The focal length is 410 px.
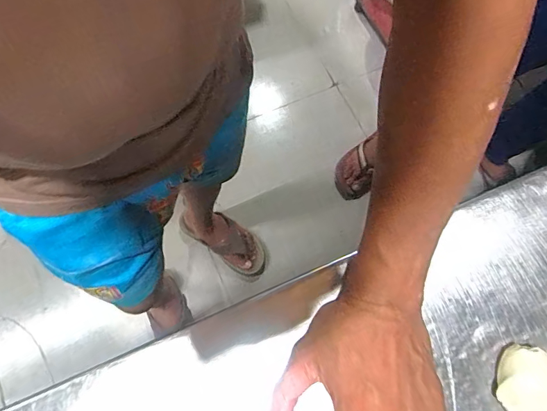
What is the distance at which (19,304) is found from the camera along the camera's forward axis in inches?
44.72

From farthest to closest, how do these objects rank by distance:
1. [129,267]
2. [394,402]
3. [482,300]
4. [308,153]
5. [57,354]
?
[308,153] → [57,354] → [129,267] → [482,300] → [394,402]

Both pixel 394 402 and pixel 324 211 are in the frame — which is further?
pixel 324 211

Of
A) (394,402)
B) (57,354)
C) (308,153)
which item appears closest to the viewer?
(394,402)

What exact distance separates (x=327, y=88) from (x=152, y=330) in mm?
917

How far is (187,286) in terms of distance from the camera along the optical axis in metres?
1.135

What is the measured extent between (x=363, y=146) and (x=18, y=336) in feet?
3.532

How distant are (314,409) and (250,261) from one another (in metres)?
0.772

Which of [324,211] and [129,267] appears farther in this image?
[324,211]

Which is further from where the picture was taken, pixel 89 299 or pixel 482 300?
pixel 89 299

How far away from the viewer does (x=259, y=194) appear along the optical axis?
1249mm

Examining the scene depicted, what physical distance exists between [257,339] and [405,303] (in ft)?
0.392

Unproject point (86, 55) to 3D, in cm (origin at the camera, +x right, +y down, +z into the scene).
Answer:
(-9.8, -7.9, 21.8)

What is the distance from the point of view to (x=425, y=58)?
0.205 m

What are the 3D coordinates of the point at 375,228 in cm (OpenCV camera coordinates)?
(6.9, 1.5, 27.2)

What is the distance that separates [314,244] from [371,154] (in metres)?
0.317

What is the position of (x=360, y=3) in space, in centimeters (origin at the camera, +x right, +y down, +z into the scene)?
(30.3, -69.5, 136.5)

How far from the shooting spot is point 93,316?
1.129m

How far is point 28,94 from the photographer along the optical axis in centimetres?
22.4

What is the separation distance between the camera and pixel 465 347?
0.329 metres

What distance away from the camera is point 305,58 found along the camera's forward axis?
139.4 cm

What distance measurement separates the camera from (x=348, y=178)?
1220mm

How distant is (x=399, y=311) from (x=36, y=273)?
3.749 ft
